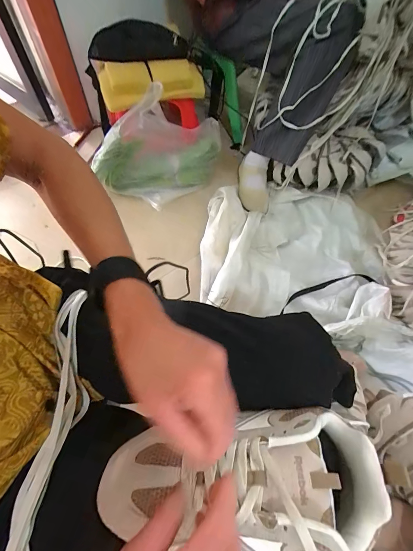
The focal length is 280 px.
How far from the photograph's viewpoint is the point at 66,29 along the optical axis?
909mm

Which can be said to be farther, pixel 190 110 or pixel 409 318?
pixel 190 110

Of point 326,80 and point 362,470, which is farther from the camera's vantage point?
point 326,80

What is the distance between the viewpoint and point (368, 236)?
884 mm

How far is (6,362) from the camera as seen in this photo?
0.278 meters

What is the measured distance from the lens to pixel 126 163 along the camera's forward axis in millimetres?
881

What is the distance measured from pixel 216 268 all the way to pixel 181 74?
0.577 m

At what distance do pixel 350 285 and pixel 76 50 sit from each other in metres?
1.125

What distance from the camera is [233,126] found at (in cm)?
101.1

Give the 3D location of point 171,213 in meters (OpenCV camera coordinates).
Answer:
(-0.115, -0.206, 0.944)

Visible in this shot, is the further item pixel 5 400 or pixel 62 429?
pixel 62 429

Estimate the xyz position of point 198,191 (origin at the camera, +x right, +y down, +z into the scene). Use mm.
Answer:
(-28, -284, 957)

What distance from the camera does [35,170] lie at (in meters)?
0.253

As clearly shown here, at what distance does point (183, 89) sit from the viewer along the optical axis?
2.764 feet

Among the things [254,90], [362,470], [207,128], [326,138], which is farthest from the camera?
[254,90]

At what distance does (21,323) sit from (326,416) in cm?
33.3

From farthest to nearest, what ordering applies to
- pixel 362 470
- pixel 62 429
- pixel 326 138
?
pixel 326 138, pixel 62 429, pixel 362 470

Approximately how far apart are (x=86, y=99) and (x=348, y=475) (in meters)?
1.259

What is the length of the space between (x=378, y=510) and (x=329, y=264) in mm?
649

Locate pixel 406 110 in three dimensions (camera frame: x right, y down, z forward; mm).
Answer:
(613, -507, 872)

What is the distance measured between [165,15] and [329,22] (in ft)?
1.790

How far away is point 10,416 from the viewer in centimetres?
26.6

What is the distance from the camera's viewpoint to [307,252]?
847mm
